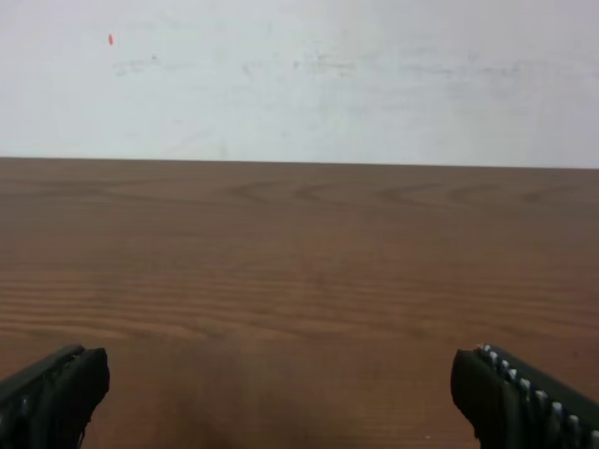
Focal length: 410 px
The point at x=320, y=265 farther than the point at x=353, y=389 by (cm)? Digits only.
11.8
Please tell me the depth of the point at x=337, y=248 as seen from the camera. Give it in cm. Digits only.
42.5
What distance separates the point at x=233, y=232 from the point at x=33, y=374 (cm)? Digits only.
36.8
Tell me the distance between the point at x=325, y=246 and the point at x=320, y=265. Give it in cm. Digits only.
3.3
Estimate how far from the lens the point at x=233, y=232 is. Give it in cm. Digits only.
44.1
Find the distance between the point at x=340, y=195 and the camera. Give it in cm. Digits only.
52.8
